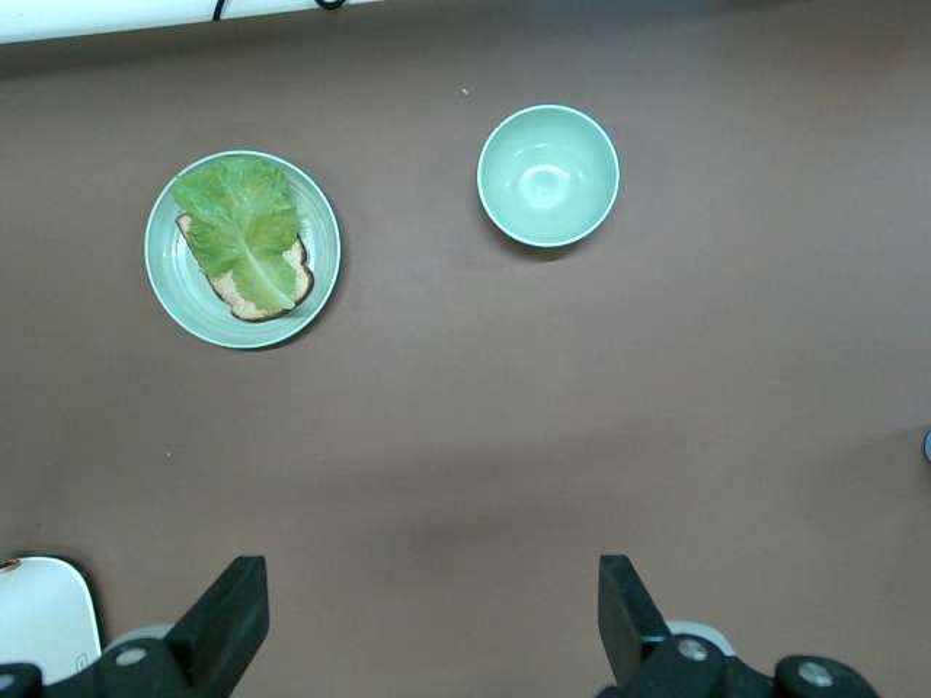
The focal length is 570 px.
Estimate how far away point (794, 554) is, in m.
0.598
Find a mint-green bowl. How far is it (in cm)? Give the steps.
Pixel: (547, 160)
Edges: (498, 226), (599, 125)
Apparent span = √((599 - 498)² + (226 - 125)²) = 143 px
Actual span ≈ 13.4 cm
Distance = focal length × actual span / apparent span = 570 × 13.4 / 143 = 53.4 cm
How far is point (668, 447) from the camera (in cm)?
59.5
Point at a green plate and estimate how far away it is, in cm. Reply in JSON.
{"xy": [182, 290], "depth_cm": 58.1}
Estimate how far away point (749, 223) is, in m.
0.587
